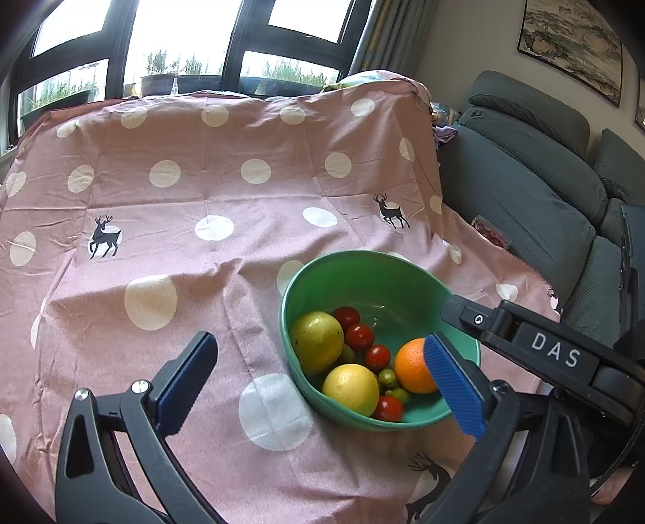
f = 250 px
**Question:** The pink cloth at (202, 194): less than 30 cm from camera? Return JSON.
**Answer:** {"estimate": false}

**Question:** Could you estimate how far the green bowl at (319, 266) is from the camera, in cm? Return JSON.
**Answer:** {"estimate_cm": 26.2}

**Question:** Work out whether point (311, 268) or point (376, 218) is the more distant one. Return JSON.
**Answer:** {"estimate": "point (376, 218)"}

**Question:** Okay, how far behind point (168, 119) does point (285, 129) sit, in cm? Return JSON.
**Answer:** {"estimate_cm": 13.6}

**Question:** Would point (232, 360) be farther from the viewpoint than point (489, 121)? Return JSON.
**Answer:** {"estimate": false}

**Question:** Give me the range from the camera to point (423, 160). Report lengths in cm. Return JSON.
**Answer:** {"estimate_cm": 60.2}

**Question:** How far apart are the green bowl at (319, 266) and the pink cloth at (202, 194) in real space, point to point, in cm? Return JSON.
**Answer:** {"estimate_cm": 31.3}

